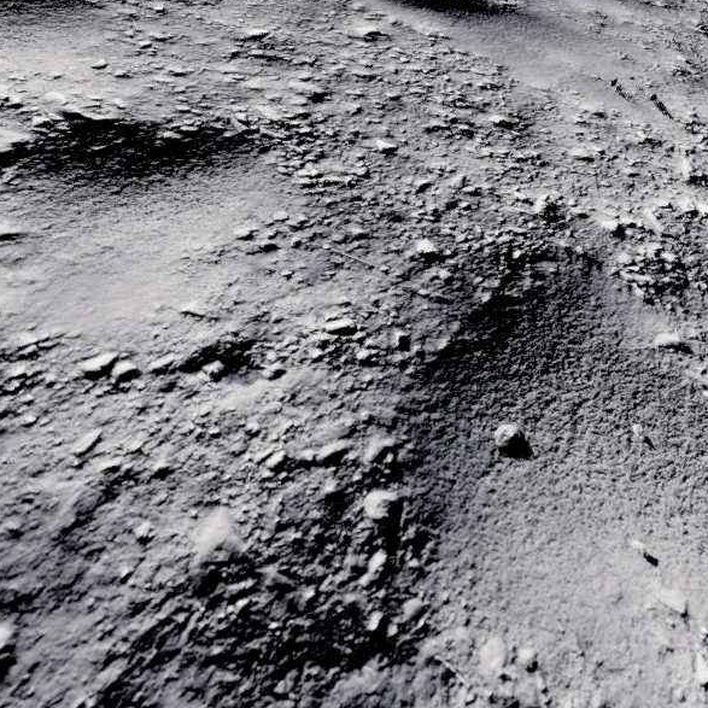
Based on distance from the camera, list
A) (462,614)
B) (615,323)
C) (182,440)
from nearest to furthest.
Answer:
(462,614) < (182,440) < (615,323)

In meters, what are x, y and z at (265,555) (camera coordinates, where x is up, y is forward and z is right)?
(-0.32, 0.61, -0.14)

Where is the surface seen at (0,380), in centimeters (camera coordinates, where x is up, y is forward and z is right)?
(-5, 70, -63)

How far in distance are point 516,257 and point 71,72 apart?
1527 mm

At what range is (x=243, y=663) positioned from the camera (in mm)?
534

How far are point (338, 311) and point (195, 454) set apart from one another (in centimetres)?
43

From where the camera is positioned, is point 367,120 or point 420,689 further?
point 367,120

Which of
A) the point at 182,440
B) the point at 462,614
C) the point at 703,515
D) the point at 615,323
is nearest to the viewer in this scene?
the point at 462,614

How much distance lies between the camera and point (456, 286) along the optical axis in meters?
1.02

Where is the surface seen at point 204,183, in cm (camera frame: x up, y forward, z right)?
(47, 108, -41)

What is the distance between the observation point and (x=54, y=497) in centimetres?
61

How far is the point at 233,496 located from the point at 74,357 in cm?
41

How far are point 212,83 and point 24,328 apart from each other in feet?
3.65

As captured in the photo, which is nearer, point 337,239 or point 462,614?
point 462,614

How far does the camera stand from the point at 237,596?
576 mm

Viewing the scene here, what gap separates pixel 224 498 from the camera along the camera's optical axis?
25.5 inches

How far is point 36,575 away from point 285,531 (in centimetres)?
35

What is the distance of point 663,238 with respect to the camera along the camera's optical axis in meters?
1.33

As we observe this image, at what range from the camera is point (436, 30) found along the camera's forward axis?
2.09 meters

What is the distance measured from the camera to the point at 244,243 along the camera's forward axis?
38.8 inches

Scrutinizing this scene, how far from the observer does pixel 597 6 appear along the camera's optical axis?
300 cm

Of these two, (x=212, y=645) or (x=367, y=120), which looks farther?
(x=367, y=120)

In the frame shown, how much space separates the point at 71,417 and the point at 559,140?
193 centimetres
